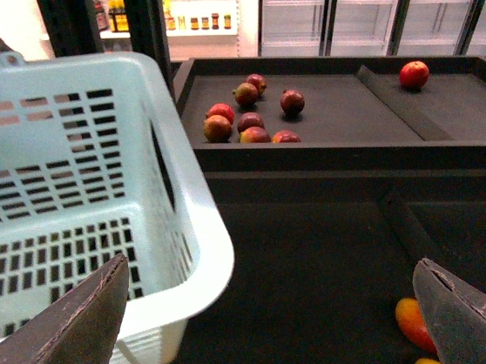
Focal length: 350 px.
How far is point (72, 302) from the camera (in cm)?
7.6
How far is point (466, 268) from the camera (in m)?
0.62
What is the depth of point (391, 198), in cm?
75.6
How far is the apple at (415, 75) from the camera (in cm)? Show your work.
Real span ≈ 9.3 cm
Endpoints: (400, 75), (428, 75)
Span in the image = 428 − 400 = 28 px
Depth = focal length × real span / span in the image = 350 × 9.3 / 28 = 116.3 cm
